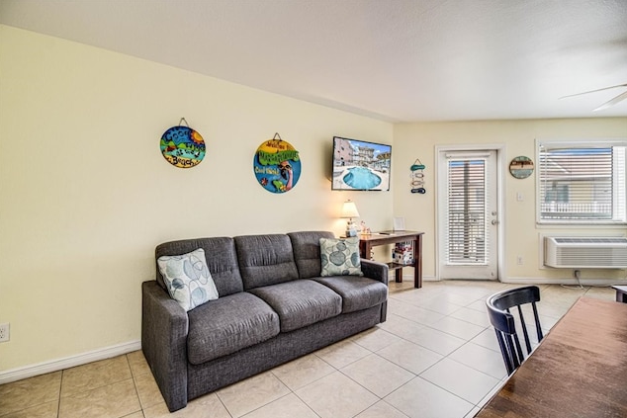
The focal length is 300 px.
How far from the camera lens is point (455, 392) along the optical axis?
1.96m

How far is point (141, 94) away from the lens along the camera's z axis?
251 centimetres

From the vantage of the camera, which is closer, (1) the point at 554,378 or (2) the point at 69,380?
(1) the point at 554,378

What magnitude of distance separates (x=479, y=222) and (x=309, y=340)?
11.3 ft

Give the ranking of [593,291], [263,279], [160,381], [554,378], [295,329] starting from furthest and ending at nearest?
[593,291] > [263,279] > [295,329] > [160,381] > [554,378]

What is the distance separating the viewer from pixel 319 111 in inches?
146

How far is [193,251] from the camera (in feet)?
8.12

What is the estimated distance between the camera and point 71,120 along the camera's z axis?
2.23m

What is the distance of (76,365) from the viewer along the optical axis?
2.25 meters

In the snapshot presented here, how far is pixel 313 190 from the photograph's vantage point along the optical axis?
3682 millimetres

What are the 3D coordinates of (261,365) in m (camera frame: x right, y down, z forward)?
(-0.37, 1.10, 2.15)

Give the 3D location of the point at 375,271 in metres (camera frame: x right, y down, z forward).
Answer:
(0.62, 0.62, 3.04)

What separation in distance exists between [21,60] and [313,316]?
273 cm

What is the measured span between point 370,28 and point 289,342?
7.52 ft

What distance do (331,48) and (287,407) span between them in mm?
2469

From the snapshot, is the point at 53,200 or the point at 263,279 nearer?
the point at 53,200

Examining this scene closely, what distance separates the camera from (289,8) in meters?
1.82

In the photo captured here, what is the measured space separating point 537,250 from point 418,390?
3.61m

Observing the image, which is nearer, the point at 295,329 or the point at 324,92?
the point at 295,329

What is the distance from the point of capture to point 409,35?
2.11m

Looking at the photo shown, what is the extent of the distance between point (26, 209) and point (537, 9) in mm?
3534

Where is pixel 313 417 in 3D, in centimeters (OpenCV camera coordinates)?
(0, 119, 174)

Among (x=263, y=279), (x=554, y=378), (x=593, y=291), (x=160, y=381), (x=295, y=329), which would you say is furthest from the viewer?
(x=593, y=291)
